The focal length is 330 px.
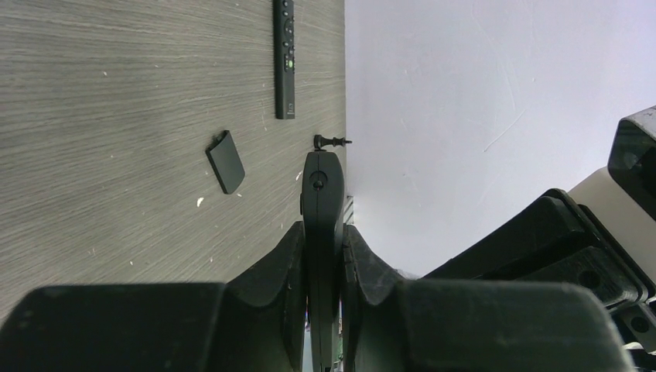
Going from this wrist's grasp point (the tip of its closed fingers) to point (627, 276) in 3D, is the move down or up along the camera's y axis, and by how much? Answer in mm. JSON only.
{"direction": "down", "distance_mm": 18}

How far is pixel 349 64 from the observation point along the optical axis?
0.750 m

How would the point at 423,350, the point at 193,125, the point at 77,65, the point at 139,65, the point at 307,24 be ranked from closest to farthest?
1. the point at 423,350
2. the point at 77,65
3. the point at 139,65
4. the point at 193,125
5. the point at 307,24

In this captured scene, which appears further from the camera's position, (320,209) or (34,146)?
(34,146)

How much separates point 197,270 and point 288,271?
257mm

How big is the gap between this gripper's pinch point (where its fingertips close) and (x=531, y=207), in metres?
0.105

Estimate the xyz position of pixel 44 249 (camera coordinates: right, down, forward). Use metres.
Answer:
(-0.160, 0.035, 0.186)

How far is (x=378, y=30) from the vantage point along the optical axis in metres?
0.713

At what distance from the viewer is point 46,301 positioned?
0.033m

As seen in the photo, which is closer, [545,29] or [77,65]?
[77,65]

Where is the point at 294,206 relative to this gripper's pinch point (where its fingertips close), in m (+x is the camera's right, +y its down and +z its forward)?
(-0.049, 0.012, 0.371)

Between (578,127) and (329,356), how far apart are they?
769 millimetres

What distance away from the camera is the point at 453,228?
0.810 m

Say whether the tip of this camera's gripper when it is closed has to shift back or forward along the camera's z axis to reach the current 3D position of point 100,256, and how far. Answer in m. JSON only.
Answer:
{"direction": "forward", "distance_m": 0.069}

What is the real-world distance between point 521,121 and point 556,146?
8.9 cm

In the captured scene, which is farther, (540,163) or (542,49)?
(540,163)

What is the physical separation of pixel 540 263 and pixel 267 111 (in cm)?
34.1

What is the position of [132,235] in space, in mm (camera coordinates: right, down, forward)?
(-142, 35, 241)

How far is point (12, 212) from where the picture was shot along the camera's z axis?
171 millimetres

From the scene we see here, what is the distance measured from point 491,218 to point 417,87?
1.142 ft

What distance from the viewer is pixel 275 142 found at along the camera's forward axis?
0.445 metres

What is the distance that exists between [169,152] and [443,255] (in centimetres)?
73.3

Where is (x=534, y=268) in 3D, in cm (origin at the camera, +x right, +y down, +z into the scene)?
(9.8, 3.9, 15.7)

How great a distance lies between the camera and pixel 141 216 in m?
0.248

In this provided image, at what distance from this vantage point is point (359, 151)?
0.811m

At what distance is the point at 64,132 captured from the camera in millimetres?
192

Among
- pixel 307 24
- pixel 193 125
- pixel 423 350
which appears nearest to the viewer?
pixel 423 350
